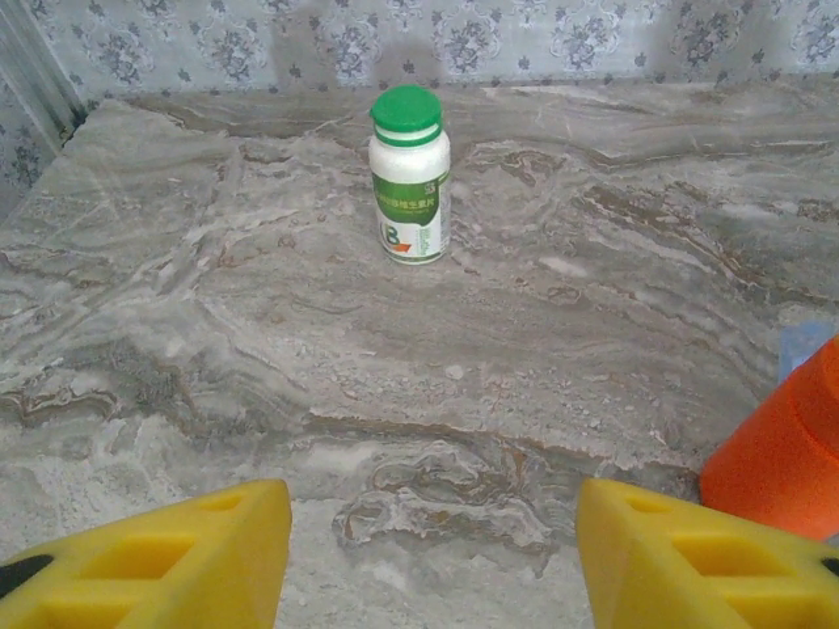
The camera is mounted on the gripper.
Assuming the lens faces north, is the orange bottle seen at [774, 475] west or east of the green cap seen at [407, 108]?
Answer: East.
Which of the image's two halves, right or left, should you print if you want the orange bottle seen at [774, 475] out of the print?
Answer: Left.
